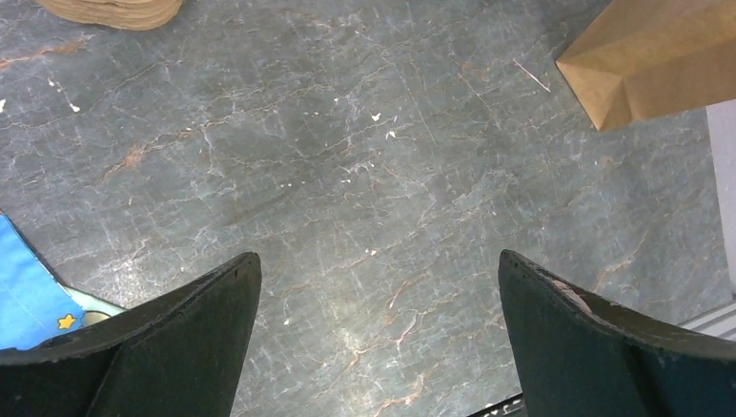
Compute the depth of the surface at (499, 402) in camera coordinates. Answer in inches. Answer: About 19 inches.
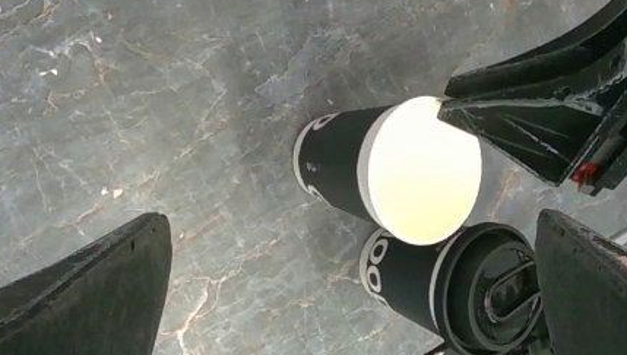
Compute the depth of the surface at (386, 110) in camera coordinates. Answer in inches. Answer: About 14 inches.
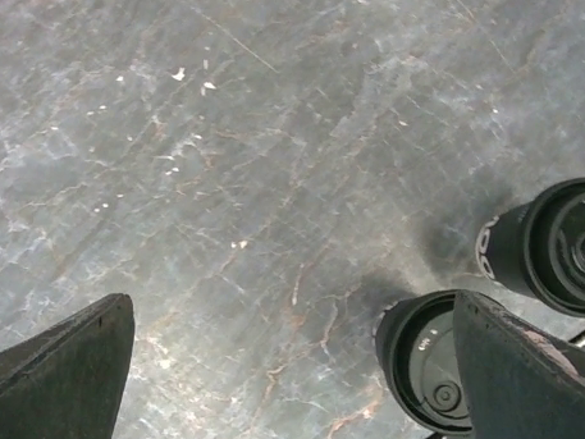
Compute the depth of the surface at (152, 76) in camera coordinates. Answer in inches. Answer: About 17 inches.
